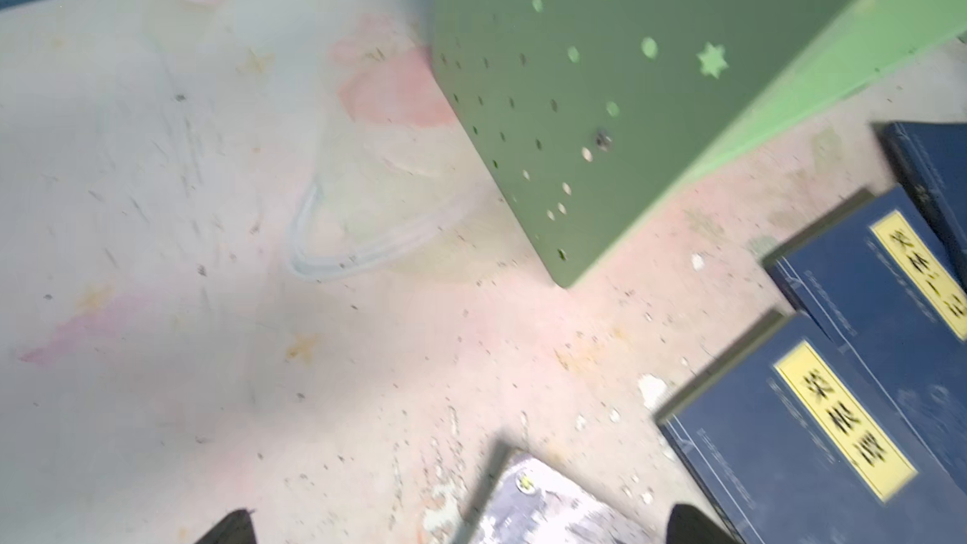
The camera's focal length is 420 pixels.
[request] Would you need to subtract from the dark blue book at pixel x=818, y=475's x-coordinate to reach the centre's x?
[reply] yes
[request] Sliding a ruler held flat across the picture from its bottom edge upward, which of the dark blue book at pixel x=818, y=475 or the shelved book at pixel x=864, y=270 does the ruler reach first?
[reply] the dark blue book
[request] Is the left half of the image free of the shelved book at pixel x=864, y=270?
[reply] yes
